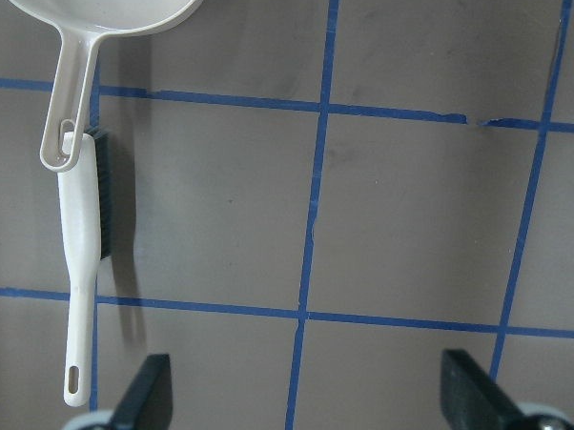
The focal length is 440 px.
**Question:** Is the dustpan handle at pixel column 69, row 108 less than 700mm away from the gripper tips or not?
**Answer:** Yes

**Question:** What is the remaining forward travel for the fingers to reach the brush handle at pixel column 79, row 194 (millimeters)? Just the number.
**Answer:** 281

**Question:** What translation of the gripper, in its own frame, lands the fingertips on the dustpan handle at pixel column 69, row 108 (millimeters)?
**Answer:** left 197 / up 118 / forward 252

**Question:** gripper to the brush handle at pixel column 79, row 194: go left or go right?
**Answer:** left

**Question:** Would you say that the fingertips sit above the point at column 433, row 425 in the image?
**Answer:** Yes

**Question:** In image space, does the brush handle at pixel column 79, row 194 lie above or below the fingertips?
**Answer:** Above

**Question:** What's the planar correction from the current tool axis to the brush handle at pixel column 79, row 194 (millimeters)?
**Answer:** left 204 / up 37

